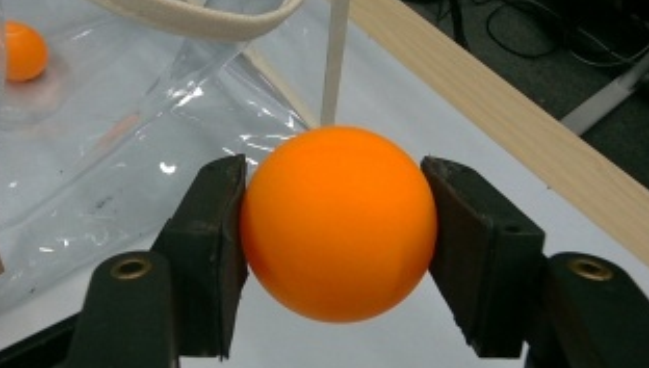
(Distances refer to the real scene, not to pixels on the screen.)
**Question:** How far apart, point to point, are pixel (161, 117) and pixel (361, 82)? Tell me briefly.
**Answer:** Close to 16.4 cm.

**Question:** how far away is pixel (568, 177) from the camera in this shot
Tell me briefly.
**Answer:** It's about 38.8 cm away.

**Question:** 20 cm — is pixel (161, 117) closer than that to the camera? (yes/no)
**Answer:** no

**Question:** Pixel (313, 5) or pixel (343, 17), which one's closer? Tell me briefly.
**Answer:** Going with pixel (343, 17).

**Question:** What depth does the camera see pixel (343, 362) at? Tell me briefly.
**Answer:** The camera is 25.3 cm from pixel (343, 362).

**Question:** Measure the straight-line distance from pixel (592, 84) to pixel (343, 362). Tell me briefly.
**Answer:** Straight line: 154.3 cm.

